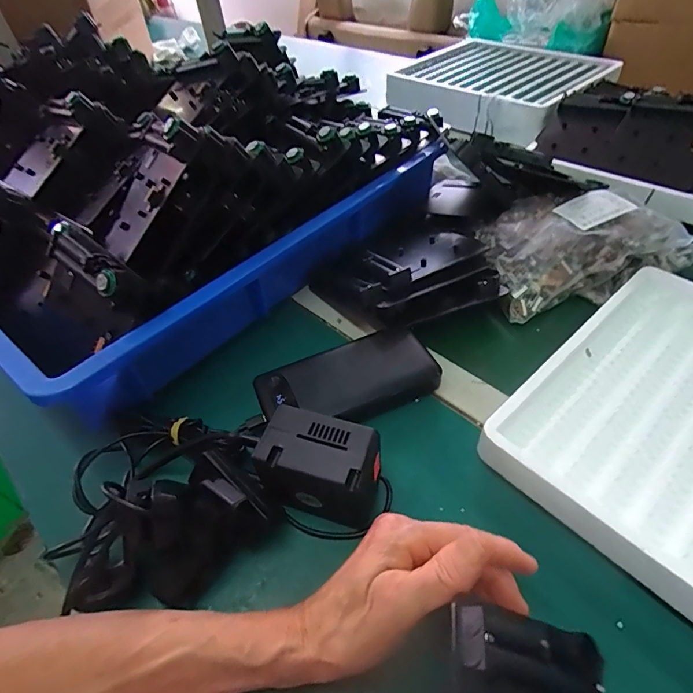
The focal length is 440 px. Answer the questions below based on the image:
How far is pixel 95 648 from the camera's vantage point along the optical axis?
23.5 cm

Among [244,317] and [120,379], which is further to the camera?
[244,317]

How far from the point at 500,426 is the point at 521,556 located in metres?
0.097

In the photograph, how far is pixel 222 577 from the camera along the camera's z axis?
290 mm

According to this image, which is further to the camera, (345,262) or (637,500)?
(345,262)

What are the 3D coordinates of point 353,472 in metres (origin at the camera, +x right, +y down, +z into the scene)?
(0.004, 0.078, 0.273)

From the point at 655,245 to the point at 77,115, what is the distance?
638mm

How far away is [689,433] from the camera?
0.327 metres

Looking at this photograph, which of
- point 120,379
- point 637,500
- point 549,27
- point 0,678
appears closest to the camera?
point 0,678

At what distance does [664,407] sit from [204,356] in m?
0.394

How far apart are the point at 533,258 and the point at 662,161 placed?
0.280 meters

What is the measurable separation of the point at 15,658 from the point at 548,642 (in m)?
0.274

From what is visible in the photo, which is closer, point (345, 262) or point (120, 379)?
point (120, 379)

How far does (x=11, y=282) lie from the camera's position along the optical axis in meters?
0.454

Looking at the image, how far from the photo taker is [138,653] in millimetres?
234

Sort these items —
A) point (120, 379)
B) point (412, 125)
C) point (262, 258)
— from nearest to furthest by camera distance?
point (120, 379) < point (262, 258) < point (412, 125)

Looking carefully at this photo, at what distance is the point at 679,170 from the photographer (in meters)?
0.563

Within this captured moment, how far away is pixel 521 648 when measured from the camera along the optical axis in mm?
207

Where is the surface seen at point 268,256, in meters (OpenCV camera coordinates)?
(-0.074, -0.085, 0.415)

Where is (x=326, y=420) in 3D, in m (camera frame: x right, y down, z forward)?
(-0.014, 0.050, 0.299)

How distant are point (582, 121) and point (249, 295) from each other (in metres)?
0.569

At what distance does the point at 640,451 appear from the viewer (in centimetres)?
31.9

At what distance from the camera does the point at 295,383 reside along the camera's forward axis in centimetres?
39.6
